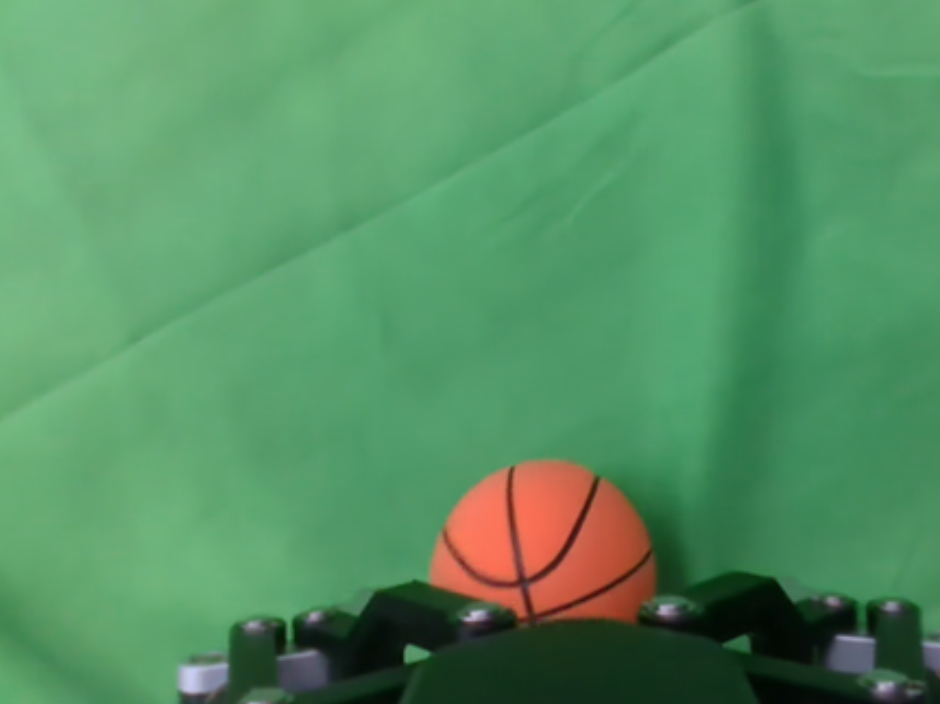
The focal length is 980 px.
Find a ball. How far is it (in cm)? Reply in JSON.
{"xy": [546, 552], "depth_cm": 23.9}
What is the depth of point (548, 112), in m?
0.286
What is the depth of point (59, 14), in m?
0.299
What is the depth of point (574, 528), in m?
0.244
